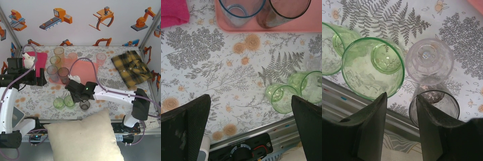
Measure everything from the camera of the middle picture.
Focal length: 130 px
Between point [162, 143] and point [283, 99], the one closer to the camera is point [162, 143].
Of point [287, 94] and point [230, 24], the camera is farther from point [287, 94].
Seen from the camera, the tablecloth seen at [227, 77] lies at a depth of 37.5 centimetres.
